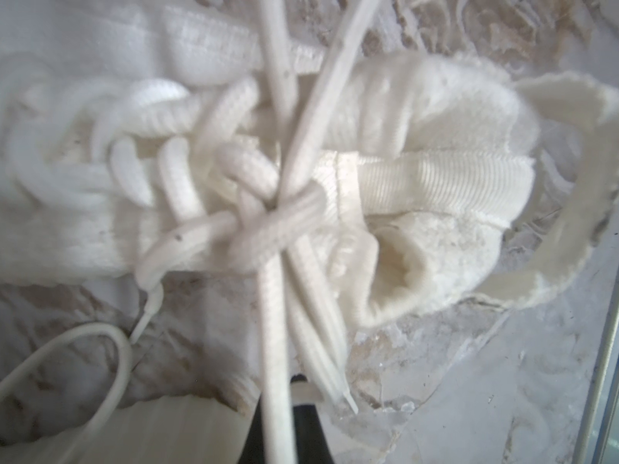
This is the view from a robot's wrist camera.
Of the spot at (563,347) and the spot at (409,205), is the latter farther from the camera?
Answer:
Nope
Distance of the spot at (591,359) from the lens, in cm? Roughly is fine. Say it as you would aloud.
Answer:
Eighteen centimetres
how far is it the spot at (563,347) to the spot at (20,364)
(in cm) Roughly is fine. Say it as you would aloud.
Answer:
Twenty-nine centimetres
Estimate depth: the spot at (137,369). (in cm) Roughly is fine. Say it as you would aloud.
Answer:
Ten centimetres
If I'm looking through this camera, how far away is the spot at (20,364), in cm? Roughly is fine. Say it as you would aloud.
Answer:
Nine centimetres
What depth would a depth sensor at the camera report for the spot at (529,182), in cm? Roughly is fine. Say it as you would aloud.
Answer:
Eight centimetres
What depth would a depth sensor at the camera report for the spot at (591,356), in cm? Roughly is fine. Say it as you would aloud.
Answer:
Eighteen centimetres
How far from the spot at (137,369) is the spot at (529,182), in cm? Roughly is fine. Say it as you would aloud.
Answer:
Fifteen centimetres
